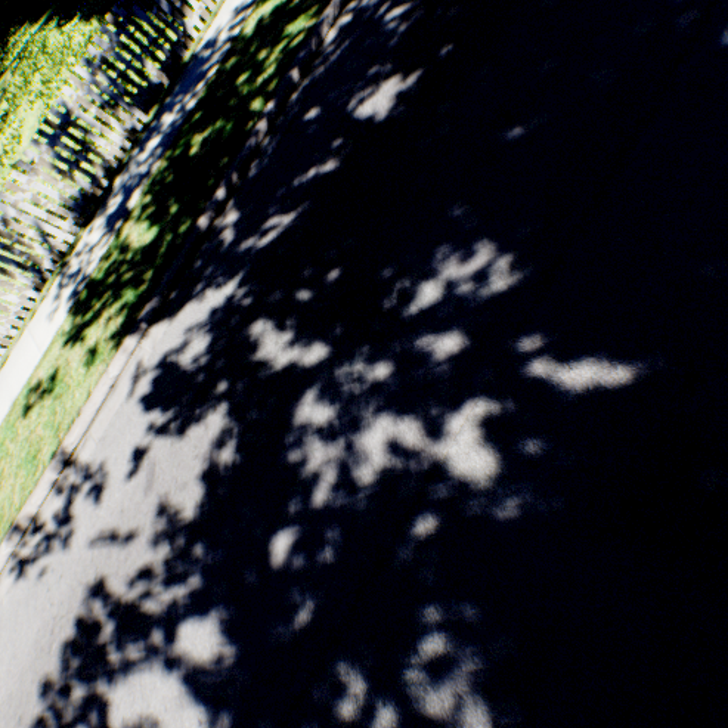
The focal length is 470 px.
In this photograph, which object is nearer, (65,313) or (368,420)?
(368,420)

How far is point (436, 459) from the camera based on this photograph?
11.4 ft

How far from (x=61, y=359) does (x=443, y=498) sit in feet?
20.7

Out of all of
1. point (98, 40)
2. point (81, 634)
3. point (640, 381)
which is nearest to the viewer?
point (640, 381)

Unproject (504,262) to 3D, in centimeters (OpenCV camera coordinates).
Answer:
(109, -80, 359)

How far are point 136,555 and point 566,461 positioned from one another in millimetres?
4334

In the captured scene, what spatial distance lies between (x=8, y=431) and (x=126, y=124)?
5.37 m

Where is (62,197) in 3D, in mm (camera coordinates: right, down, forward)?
(-5093, -2857, 7841)

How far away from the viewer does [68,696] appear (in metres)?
5.02

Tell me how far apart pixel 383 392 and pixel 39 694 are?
4.98 m

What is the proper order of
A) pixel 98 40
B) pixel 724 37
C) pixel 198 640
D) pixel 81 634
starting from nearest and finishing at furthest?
pixel 724 37 < pixel 198 640 < pixel 81 634 < pixel 98 40

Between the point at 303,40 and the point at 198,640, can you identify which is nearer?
the point at 198,640

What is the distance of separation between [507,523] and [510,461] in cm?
38

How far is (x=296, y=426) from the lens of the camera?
14.2 feet

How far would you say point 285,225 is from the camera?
5.21 meters

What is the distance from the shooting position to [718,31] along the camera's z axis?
312cm

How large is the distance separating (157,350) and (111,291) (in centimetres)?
165

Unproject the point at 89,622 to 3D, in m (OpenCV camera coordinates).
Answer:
(-2.83, 2.64, 5.17)

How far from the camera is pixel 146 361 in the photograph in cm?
600

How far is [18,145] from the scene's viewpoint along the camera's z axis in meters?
12.6

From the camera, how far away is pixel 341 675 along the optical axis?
348 centimetres

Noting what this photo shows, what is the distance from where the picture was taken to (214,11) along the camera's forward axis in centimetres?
778
